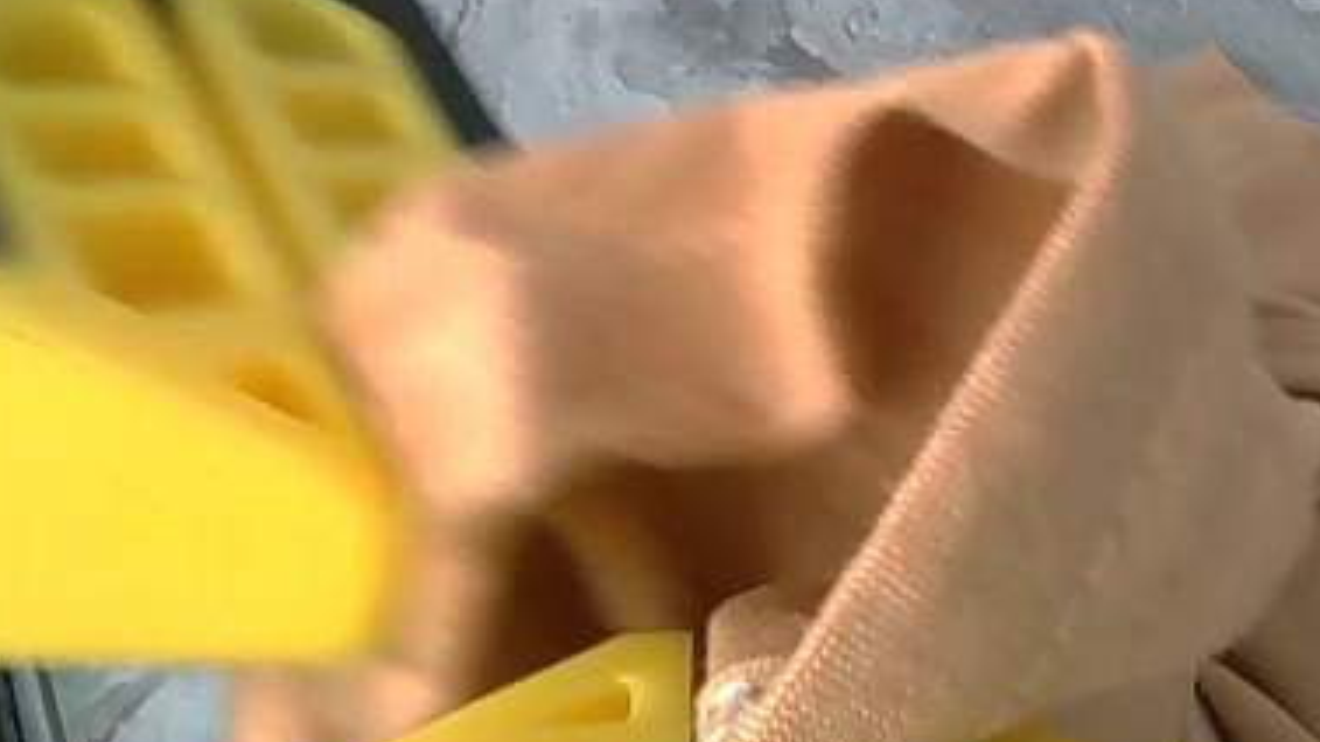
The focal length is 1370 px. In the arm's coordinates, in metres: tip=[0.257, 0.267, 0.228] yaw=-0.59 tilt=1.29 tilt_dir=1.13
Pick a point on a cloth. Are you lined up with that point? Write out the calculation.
Cloth: at (1013, 386)
Going straight down, the gripper lands: below the picture
Gap right in the picture: about 0.031 m
Gap up in the picture: about -0.002 m
Picture right, in the arm's axes = (cos(yaw), sin(yaw)) = (cos(-0.59), sin(-0.59)) = (0.831, -0.556)
Picture up, in the arm's axes = (-sin(yaw), cos(yaw)) = (0.556, 0.831)
Move = gap right * picture right + gap up * picture up = 0.031 * (0.831, -0.556) + (-0.002) * (0.556, 0.831) = (0.025, -0.019) m
New position = tip + move = (0.257, 0.267) + (0.025, -0.019) = (0.282, 0.248) m
Distance to move = sqrt(0.025^2 + (-0.019)^2) = 0.031 m
Lined up (within 0.02 m)? 0.031 >= 0.02, so no
